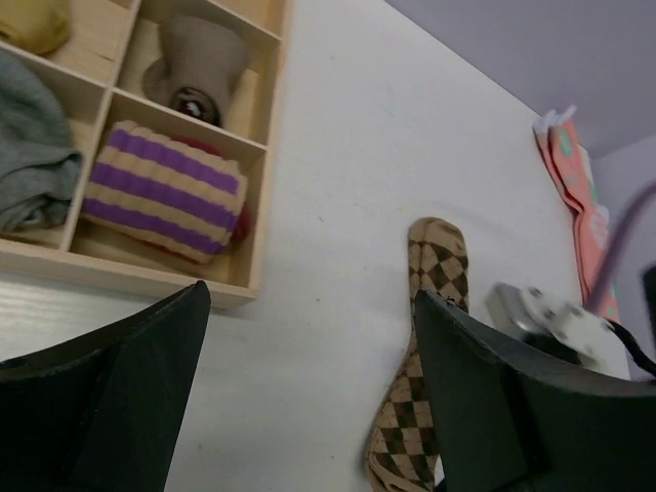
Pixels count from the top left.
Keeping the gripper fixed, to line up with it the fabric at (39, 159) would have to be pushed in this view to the right.
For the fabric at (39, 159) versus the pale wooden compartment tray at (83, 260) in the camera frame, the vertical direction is up.
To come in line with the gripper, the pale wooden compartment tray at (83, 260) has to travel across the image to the right.
